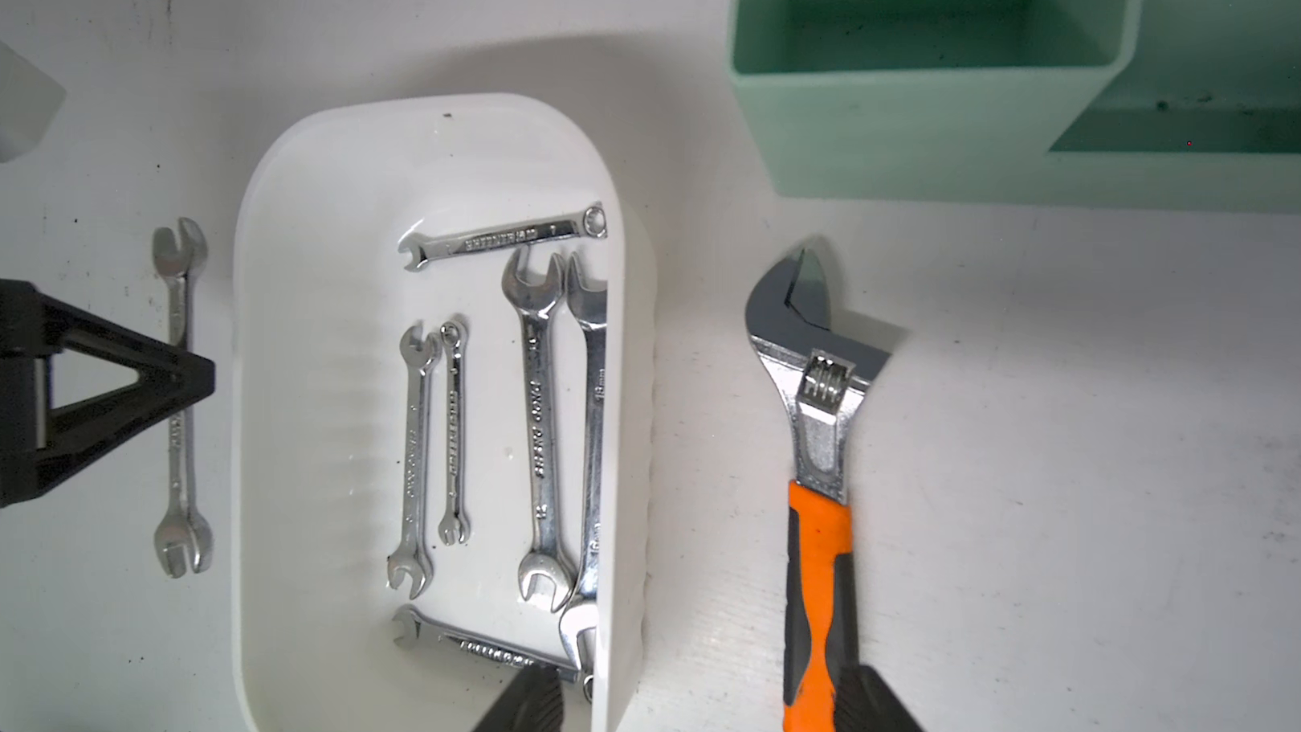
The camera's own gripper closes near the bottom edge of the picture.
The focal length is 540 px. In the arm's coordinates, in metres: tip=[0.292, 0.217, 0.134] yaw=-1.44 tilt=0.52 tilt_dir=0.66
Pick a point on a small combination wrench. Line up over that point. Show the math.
Small combination wrench: pixel (454, 334)
Going straight down, the gripper lands at: (770, 516)
Offset right in the picture ≈ -0.147 m
Offset up in the picture ≈ 0.069 m
Picture right, in the arm's axes = (cos(yaw), sin(yaw)) = (cos(-1.44), sin(-1.44)) = (0.130, -0.991)
Picture up, in the arm's axes = (-sin(yaw), cos(yaw)) = (0.991, 0.130)
Move = offset right × picture right + offset up × picture up = -0.147 × (0.130, -0.991) + 0.069 × (0.991, 0.130) = (0.049, 0.155) m
Goal = tip + move = (0.292, 0.217) + (0.049, 0.155) = (0.341, 0.372) m
Length of the move = √(0.049² + 0.155²) = 0.163 m
Lined up already (within 0.02 m)? 0.163 ≥ 0.02, so no
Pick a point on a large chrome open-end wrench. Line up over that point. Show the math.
Large chrome open-end wrench: pixel (534, 297)
Going straight down, the gripper lands at: (770, 516)
Offset right in the picture ≈ -0.103 m
Offset up in the picture ≈ 0.083 m
Picture right, in the arm's axes = (cos(yaw), sin(yaw)) = (cos(-1.44), sin(-1.44)) = (0.130, -0.991)
Picture up, in the arm's axes = (-sin(yaw), cos(yaw)) = (0.991, 0.130)
Move = offset right × picture right + offset up × picture up = -0.103 × (0.130, -0.991) + 0.083 × (0.991, 0.130) = (0.069, 0.113) m
Goal = tip + move = (0.292, 0.217) + (0.069, 0.113) = (0.361, 0.330) m
Length of the move = √(0.069² + 0.113²) = 0.132 m
Lined up already (within 0.02 m)? 0.132 ≥ 0.02, so no
